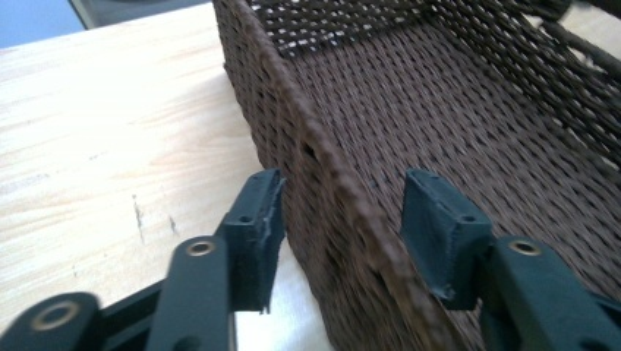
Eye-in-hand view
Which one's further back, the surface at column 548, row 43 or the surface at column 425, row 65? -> The surface at column 425, row 65
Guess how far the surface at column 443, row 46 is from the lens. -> 0.335 metres
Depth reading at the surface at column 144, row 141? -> 0.270 metres
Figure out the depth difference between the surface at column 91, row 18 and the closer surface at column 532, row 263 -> 1.153 metres
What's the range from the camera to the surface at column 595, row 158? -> 0.248 metres
